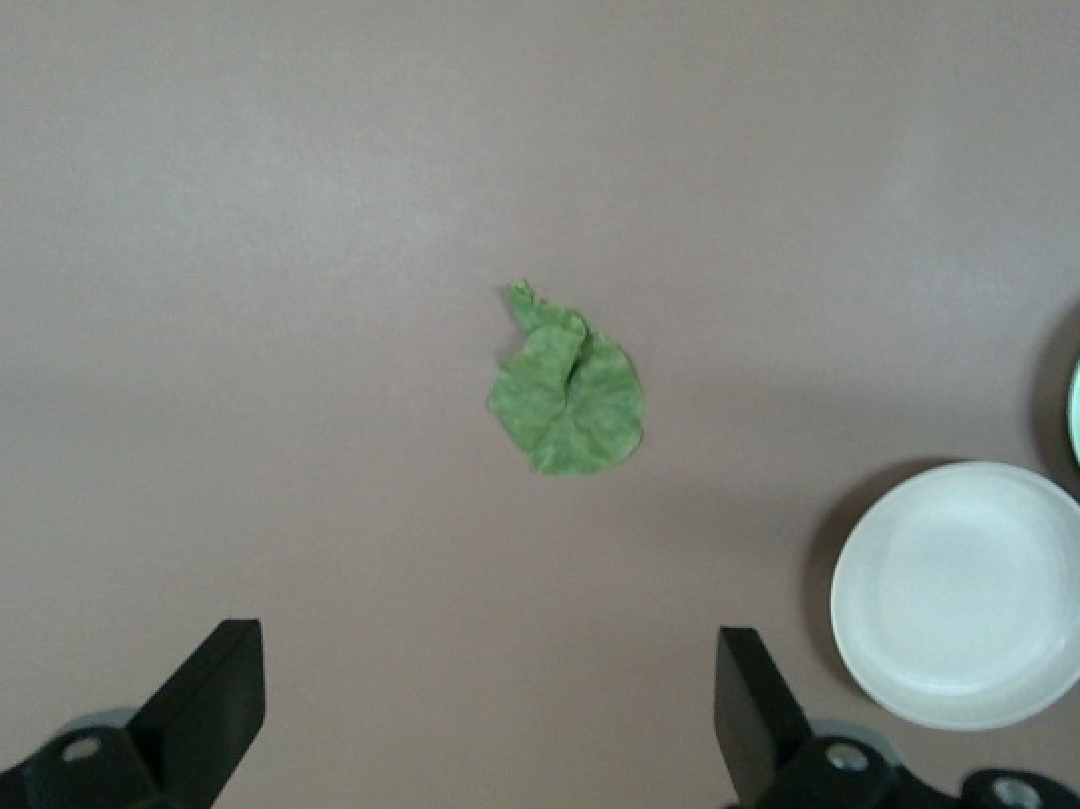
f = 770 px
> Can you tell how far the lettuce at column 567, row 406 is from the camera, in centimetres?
56.5cm
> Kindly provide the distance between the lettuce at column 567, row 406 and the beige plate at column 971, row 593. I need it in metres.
0.329m
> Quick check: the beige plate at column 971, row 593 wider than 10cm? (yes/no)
Yes
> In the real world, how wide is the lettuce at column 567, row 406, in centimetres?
10.4cm
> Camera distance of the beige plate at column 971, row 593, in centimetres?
56.6cm
